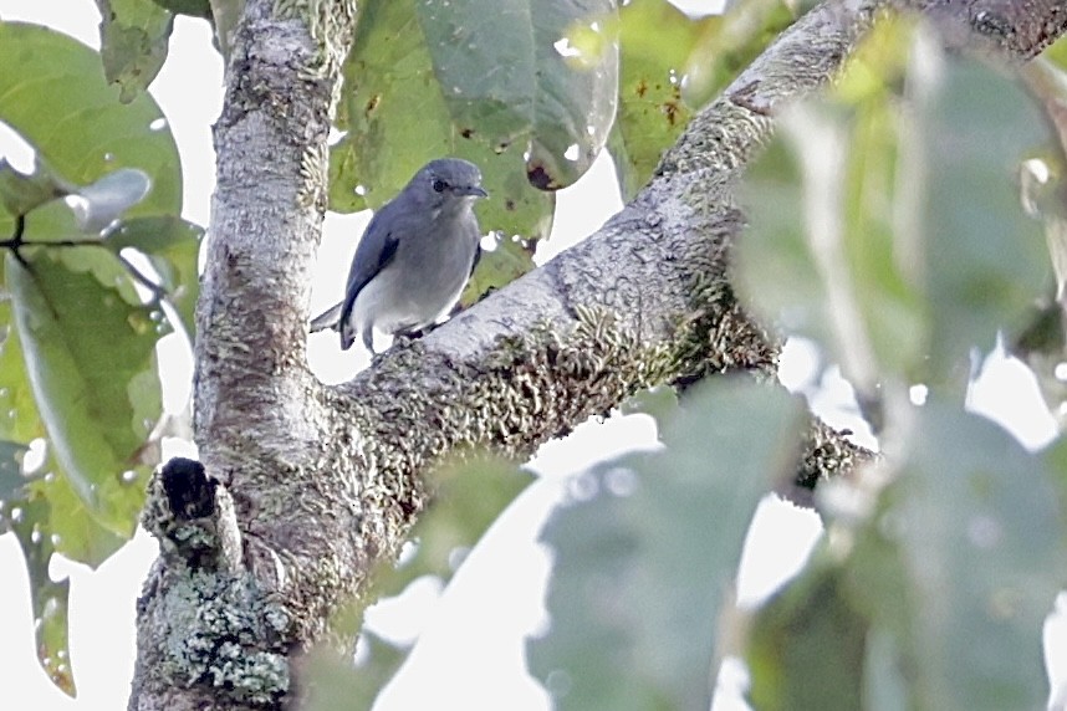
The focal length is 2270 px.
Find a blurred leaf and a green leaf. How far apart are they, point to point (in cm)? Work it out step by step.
Blurred leaf: at (898, 215), depth ≈ 71.3 cm
Green leaf: at (45, 594), depth ≈ 128.4 cm
Offset in the image plane ≈ 43.0 cm
Depth offset = 128.4 - 71.3 = 57.1 cm
Distance = sqrt(offset in the image plane^2 + depth offset^2) = sqrt(43.0^2 + 57.1^2) = 71.5 cm
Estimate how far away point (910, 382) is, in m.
0.721
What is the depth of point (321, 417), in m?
1.043
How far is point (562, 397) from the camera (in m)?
1.115
